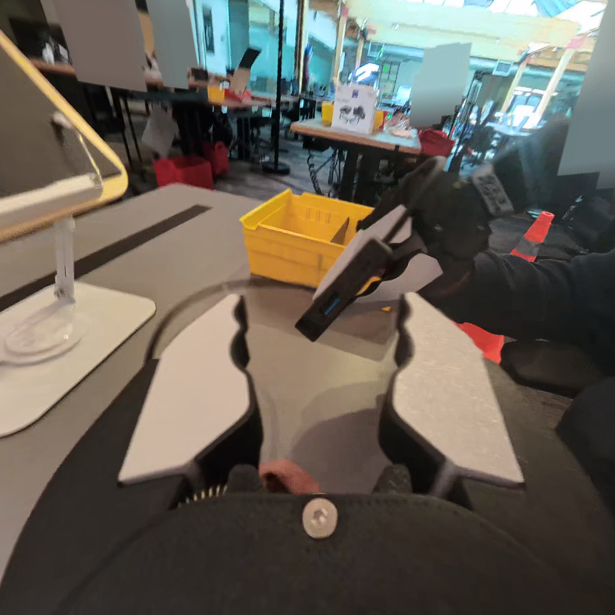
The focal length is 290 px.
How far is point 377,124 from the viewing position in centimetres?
206.8

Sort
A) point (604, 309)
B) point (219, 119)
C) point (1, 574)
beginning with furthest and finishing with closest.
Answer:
point (219, 119) → point (604, 309) → point (1, 574)

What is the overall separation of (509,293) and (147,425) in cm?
37.7

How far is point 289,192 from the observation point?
25.07 inches

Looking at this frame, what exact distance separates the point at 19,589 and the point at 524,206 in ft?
0.874

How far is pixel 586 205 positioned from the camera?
84.83 inches

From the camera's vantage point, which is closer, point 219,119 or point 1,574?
point 1,574

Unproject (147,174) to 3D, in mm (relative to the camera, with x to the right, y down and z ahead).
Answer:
(-1658, -1371, 3142)

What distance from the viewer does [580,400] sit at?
0.903 feet

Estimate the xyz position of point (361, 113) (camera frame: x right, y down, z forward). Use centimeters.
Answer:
(32.1, -114.9, 174.6)

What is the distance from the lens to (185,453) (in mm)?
63

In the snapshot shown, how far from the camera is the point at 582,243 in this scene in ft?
6.941

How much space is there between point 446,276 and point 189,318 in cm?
35.3

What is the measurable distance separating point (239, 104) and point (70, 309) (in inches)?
132.70

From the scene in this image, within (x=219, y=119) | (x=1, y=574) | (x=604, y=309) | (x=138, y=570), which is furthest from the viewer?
(x=219, y=119)

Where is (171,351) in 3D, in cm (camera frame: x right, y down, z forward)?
(-4.3, 1.4, 9.3)

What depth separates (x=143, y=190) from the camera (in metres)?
2.757

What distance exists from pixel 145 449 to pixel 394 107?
5238mm

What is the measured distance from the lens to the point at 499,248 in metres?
2.662

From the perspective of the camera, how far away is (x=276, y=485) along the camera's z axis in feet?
0.834

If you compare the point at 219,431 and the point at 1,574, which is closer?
the point at 219,431

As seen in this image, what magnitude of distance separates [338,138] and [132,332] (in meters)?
1.656

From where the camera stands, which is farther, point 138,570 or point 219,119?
point 219,119
